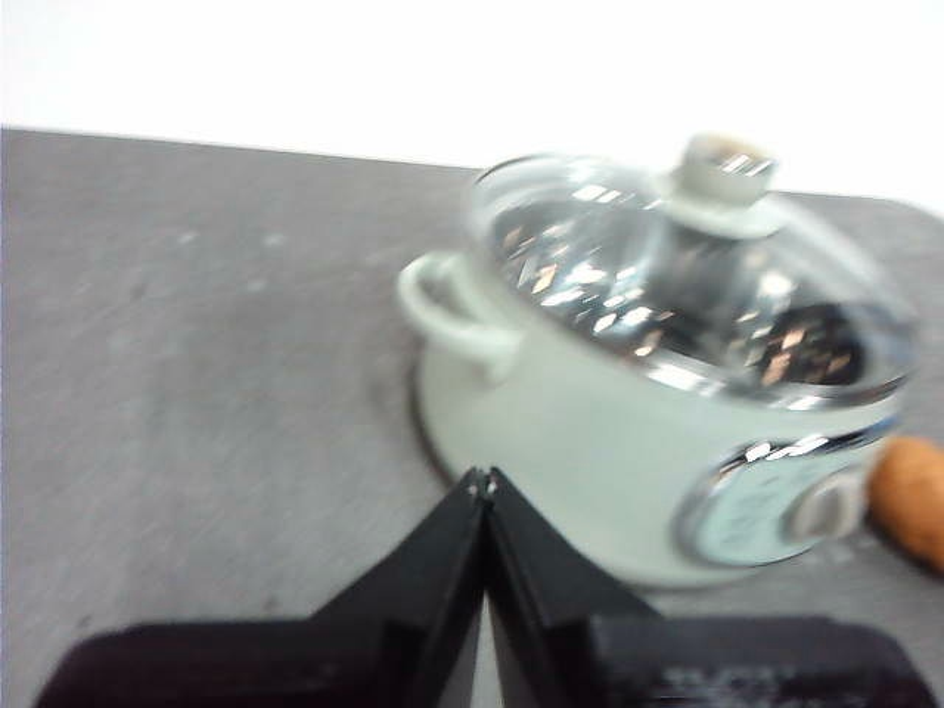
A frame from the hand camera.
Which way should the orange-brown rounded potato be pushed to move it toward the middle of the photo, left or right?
left

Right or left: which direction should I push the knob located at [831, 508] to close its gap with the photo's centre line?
left

